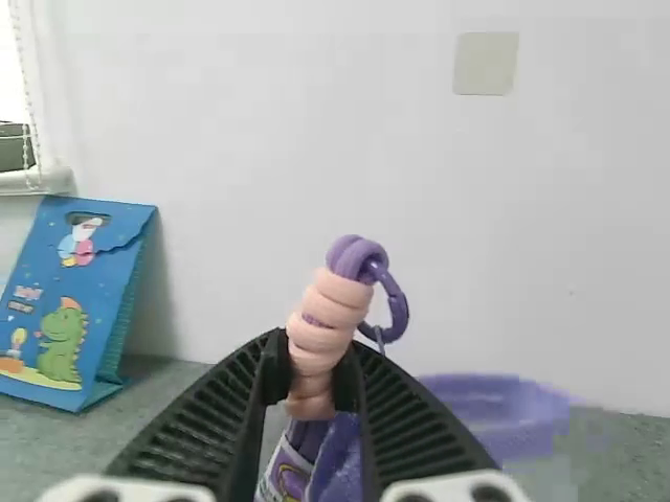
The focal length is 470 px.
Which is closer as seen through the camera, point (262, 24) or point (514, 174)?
point (514, 174)

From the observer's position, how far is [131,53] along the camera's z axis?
60.0 centimetres

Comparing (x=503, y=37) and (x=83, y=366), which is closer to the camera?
(x=503, y=37)

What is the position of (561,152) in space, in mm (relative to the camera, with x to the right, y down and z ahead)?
(213, -98, 467)

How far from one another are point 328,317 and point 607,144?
44.7 centimetres

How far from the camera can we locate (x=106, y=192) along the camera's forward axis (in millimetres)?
656

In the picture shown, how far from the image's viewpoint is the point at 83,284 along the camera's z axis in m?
0.611

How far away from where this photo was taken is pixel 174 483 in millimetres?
72

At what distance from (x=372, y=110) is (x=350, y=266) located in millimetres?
443

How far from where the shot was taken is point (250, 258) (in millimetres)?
609

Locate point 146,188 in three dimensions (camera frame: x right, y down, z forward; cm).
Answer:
(-26.8, -8.5, 63.5)

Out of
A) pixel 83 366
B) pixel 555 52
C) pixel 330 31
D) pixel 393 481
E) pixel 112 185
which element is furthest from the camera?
pixel 112 185

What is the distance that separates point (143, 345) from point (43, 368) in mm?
135

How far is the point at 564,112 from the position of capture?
1.505 ft

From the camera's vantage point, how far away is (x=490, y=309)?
525 millimetres

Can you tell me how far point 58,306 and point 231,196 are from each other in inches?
10.48

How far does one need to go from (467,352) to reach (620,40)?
349 mm

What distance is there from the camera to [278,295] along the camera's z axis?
1.995ft

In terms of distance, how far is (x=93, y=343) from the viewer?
0.579 meters

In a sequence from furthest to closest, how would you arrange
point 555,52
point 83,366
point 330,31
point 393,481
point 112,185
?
point 112,185, point 83,366, point 330,31, point 555,52, point 393,481

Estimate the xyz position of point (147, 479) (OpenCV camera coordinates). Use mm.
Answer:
(-30, 34, 72)

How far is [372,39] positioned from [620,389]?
0.456m

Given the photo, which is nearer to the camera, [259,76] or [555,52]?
[555,52]
